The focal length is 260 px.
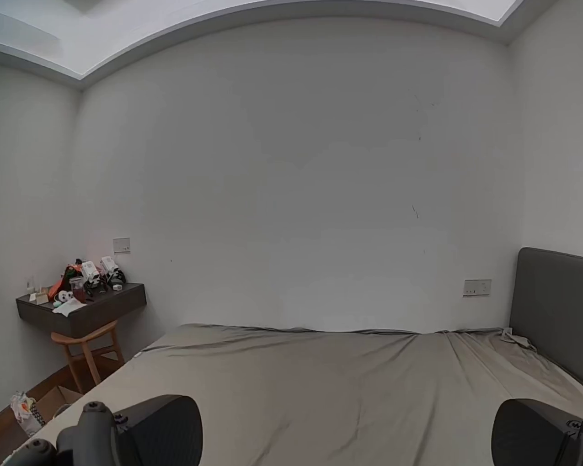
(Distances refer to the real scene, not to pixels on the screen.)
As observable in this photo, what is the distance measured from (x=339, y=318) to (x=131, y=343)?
1.509 m

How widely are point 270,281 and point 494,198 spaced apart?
1.299 meters

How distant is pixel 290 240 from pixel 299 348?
1.746 feet

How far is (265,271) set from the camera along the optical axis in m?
1.359

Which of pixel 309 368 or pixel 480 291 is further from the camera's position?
pixel 480 291

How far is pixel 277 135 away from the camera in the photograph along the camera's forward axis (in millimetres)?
1320

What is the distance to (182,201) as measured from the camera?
1440 millimetres

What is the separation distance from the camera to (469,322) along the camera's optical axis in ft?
3.769

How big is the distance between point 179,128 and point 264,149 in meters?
0.580

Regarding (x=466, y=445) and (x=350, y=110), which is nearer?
(x=466, y=445)

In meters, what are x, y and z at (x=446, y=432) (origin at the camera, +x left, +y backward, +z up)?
(-0.409, -0.478, -0.554)

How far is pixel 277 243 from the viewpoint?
133.9 centimetres

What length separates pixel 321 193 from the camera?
128.6cm

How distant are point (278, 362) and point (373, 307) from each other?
57.4 centimetres

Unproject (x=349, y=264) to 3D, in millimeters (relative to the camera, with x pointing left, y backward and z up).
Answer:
(-287, -1272, -155)

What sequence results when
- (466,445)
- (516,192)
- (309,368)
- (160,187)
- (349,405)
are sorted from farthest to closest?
(160,187), (516,192), (309,368), (349,405), (466,445)

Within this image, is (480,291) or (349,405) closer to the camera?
(349,405)

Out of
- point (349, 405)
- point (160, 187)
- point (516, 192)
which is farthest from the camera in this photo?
point (160, 187)

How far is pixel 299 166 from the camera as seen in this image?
4.274ft

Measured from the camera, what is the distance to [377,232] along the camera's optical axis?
1239mm

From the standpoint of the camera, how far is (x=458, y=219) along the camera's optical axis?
115.0 cm

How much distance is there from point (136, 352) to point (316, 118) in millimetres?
1914

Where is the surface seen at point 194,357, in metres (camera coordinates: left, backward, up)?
(0.466, -1.051, -0.533)
